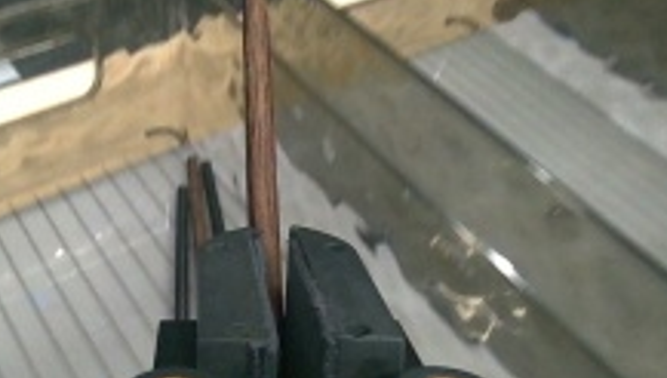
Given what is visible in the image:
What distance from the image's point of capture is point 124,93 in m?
0.256

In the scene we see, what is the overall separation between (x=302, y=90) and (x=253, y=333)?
0.141 metres

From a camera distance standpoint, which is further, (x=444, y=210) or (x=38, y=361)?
(x=38, y=361)

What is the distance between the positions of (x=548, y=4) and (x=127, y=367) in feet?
0.964

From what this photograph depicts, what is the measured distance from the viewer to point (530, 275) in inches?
8.34

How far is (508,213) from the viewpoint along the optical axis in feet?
0.688

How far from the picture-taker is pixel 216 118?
263 mm

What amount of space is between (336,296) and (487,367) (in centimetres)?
11.4

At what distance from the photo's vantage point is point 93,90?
24.8cm

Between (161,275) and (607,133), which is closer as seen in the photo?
(161,275)

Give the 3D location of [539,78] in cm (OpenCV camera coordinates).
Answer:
(10.0, -5.4, 36.2)

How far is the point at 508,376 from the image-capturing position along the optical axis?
0.181 meters

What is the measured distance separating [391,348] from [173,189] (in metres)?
0.200

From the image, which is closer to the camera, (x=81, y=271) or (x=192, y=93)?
(x=81, y=271)

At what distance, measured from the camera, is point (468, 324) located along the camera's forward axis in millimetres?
185

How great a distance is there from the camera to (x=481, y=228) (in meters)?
0.221

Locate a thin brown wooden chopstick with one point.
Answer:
(262, 106)

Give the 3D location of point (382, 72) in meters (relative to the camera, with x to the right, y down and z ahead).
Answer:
(0.015, -0.038, 0.229)
